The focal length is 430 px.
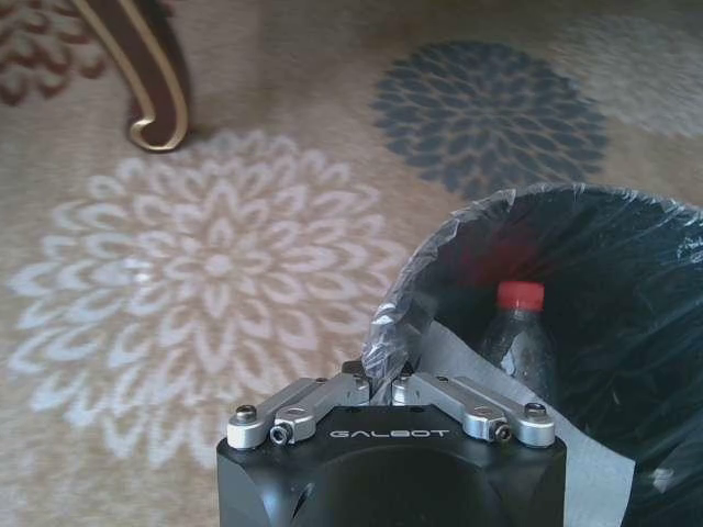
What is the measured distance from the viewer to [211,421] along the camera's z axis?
43.4 centimetres

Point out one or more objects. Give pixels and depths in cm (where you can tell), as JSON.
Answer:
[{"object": "red cap", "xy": [521, 294], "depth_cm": 24.5}, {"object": "pale grey sheet", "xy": [460, 363]}, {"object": "crinkly clear liner", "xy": [386, 334]}]

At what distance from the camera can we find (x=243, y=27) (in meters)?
0.743

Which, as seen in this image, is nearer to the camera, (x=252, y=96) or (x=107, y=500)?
(x=107, y=500)

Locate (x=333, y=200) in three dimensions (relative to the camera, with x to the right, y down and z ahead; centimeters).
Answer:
(-2.6, -9.2, 57.9)

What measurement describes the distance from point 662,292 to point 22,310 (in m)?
0.584

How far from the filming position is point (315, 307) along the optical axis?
1.647ft

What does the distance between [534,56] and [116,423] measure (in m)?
0.843

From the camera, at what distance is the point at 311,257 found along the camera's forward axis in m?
0.534

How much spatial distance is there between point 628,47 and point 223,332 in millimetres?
876

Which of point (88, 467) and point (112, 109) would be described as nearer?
point (88, 467)

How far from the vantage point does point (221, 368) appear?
0.460 m

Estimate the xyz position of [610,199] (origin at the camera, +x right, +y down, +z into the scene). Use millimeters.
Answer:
(126, -34, 210)

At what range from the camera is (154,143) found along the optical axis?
0.583m

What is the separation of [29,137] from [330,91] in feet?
1.416

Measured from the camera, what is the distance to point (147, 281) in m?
0.502

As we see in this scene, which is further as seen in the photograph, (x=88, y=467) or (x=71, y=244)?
(x=71, y=244)

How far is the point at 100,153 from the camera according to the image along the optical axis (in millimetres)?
588
